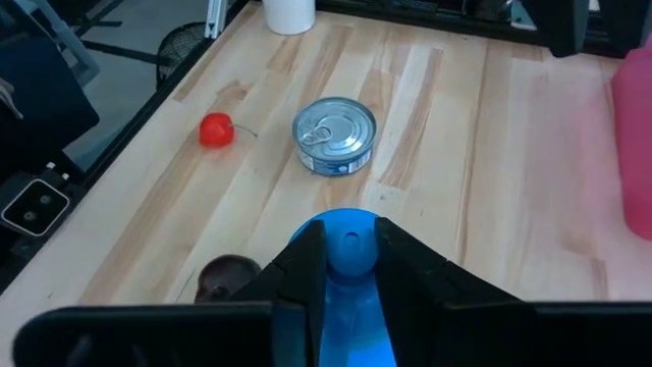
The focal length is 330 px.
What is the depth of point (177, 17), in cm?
205.5
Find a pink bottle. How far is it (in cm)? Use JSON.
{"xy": [633, 77], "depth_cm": 35.7}
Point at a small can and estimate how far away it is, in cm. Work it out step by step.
Location: (333, 126)
Endpoints: (293, 136), (374, 136)
Size in the image = 374 − 293 = 81 px
True size ≈ 8.1 cm
Depth = focal length × true size / size in the image = 330 × 8.1 / 81 = 33.0 cm
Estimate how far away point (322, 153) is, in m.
0.327
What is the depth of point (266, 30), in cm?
49.3
